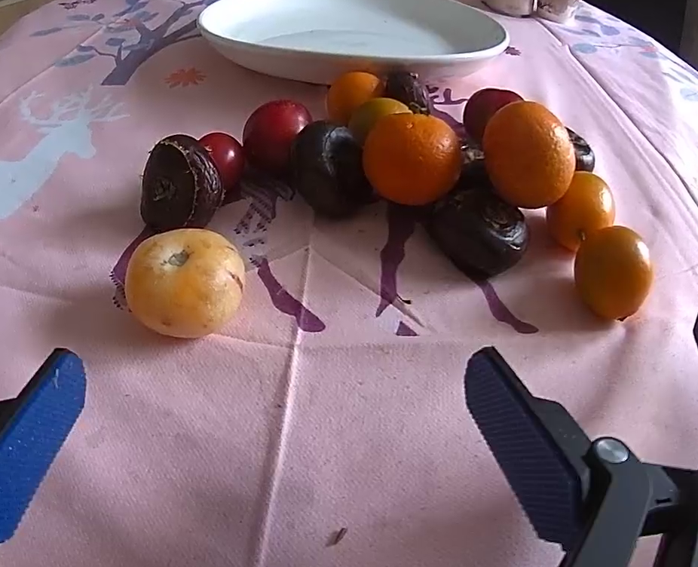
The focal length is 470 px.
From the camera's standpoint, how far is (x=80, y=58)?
1.123ft

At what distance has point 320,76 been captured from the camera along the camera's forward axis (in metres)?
0.264

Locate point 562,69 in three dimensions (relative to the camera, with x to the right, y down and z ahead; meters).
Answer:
(0.209, -0.190, 0.371)

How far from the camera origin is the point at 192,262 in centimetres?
15.0

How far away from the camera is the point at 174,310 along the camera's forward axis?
5.73 inches

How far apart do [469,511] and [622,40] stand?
57.0 cm

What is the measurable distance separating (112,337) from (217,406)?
52 mm

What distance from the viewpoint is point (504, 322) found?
0.588 ft

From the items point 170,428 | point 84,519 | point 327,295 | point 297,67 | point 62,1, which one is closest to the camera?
point 84,519

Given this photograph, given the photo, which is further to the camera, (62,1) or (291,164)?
(62,1)

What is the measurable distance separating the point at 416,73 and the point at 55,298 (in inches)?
9.24

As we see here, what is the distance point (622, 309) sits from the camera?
0.168m

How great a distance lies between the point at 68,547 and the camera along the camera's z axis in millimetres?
106

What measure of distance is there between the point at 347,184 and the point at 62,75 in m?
0.298

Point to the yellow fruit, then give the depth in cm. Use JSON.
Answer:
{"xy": [184, 283], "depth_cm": 14.6}

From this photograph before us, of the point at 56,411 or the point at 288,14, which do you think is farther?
the point at 288,14

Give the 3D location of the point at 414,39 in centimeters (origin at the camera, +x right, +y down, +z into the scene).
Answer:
(6.6, -21.6, 37.5)

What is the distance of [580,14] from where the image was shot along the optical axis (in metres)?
0.511
